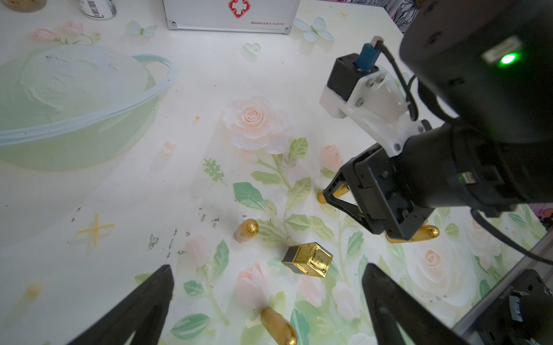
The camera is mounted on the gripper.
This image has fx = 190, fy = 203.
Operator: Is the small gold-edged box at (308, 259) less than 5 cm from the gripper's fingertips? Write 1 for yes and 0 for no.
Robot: 0
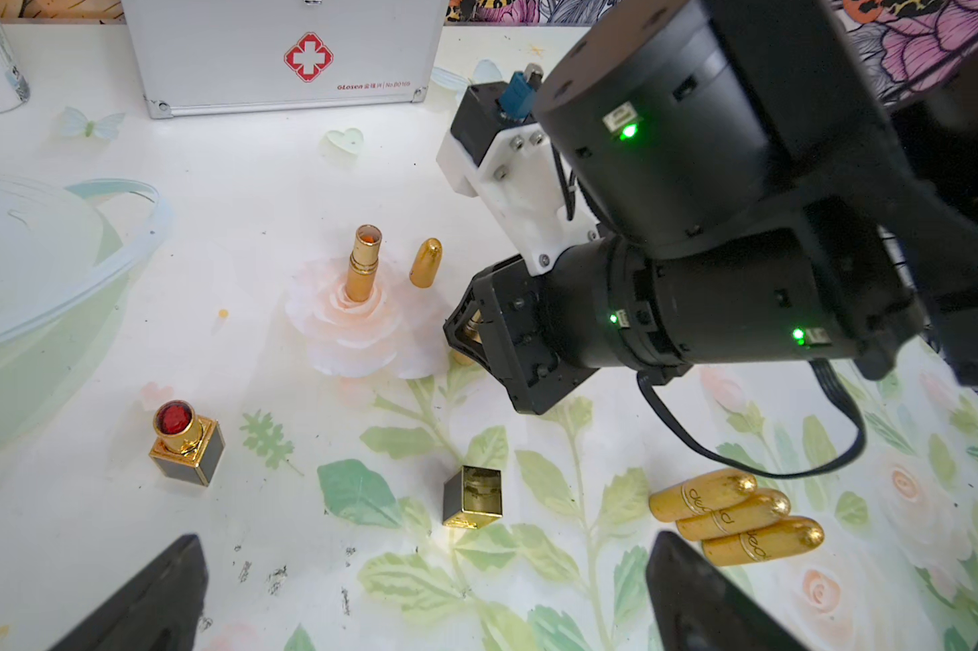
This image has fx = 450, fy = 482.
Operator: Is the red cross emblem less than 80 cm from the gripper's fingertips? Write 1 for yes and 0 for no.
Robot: 1
